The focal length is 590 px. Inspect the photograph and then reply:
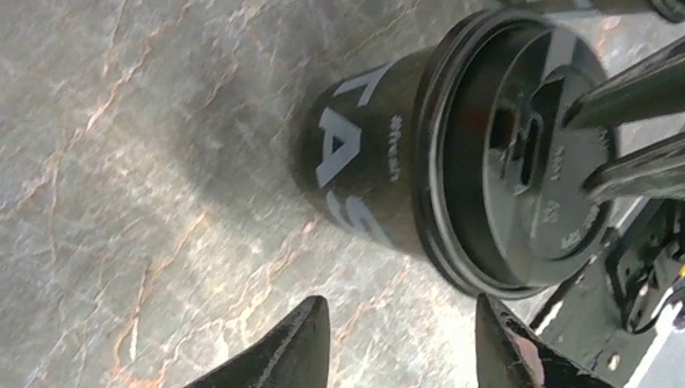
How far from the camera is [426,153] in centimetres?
15.5

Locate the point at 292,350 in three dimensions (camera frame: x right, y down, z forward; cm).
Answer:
(-0.9, 2.8, 10.4)

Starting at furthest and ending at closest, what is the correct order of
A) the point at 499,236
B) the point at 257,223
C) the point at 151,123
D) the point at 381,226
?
the point at 257,223 > the point at 151,123 > the point at 381,226 > the point at 499,236

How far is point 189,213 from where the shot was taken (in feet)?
0.71

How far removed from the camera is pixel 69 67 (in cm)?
19.4

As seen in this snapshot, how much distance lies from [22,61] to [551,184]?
16.1cm

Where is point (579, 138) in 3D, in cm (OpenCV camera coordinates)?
(7.3, -1.7, 17.5)

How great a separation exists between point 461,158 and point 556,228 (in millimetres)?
44

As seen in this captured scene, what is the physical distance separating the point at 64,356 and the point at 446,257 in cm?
12.8

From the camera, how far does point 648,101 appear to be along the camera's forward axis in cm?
15.6

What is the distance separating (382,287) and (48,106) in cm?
15.2

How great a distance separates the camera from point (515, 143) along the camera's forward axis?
15.7cm

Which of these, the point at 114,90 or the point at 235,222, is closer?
the point at 114,90

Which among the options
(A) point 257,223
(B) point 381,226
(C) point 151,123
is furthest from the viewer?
(A) point 257,223

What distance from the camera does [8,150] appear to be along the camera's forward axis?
0.19 meters

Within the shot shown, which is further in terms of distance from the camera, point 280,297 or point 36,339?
point 280,297

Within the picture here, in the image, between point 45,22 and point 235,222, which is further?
point 235,222

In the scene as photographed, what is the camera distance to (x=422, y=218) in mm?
160

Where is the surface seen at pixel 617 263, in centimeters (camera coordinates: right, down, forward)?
(18.9, 4.7, 38.1)

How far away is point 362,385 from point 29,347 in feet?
0.45

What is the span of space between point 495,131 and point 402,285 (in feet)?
0.45

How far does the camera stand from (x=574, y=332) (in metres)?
0.37

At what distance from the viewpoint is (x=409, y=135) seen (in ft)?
0.52
